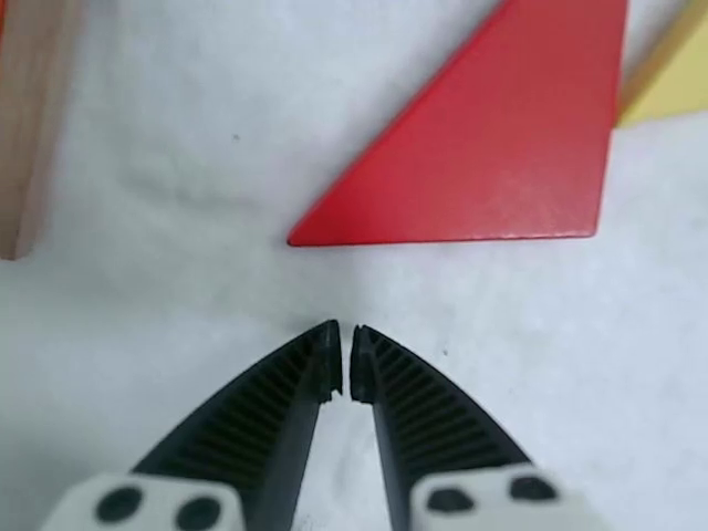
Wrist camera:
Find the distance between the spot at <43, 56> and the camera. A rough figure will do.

Approx. 97 mm

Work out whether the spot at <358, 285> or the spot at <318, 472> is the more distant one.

The spot at <318, 472>

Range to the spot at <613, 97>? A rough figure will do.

Approx. 103 mm

